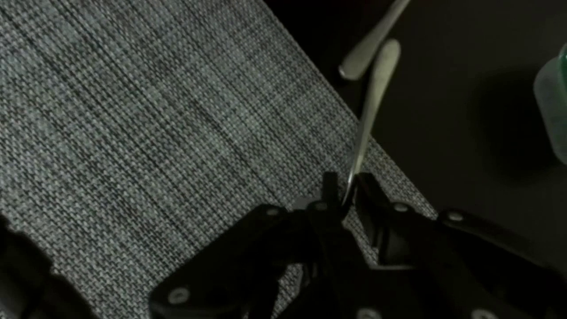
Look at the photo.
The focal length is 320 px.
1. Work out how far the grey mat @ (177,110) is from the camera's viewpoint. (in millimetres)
It's about 158 mm away.
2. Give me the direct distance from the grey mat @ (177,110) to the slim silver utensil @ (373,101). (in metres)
I get 0.107 m.
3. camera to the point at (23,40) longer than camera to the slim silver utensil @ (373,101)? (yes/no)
No
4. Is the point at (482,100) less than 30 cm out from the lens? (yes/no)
Yes
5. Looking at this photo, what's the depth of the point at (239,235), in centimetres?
About 10.8 cm.
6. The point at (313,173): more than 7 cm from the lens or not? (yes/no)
Yes
